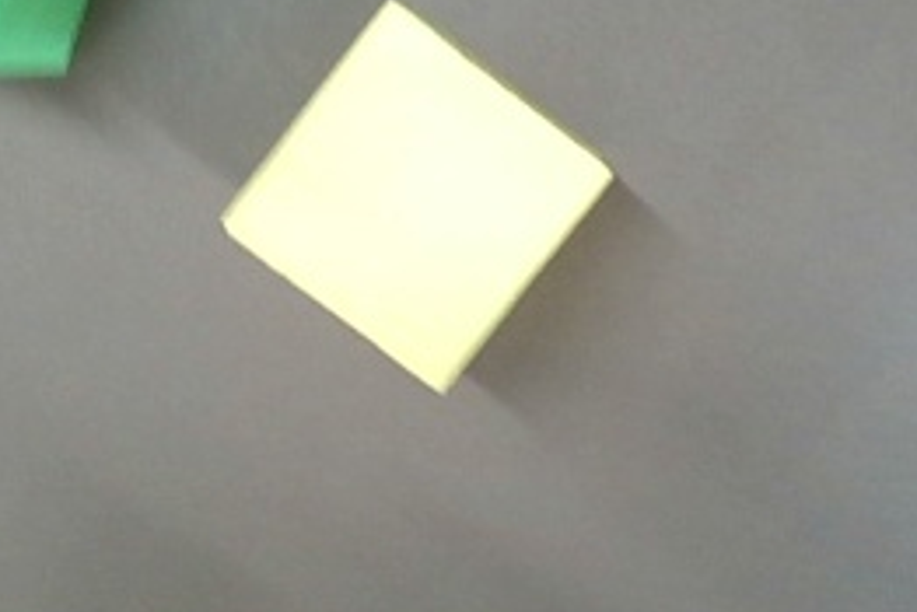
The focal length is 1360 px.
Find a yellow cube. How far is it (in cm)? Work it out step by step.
Location: (414, 194)
Edges: (329, 311), (505, 84)
Size in the image = √((505 − 329)² + (311 − 84)²) = 287 px
Actual size ≈ 6.3 cm
Depth = focal length × actual size ÷ size in the image = 1360 × 6.3 ÷ 287 = 29.9 cm
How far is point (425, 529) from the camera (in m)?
0.365
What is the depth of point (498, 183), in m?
0.293
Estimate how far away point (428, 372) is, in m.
0.299
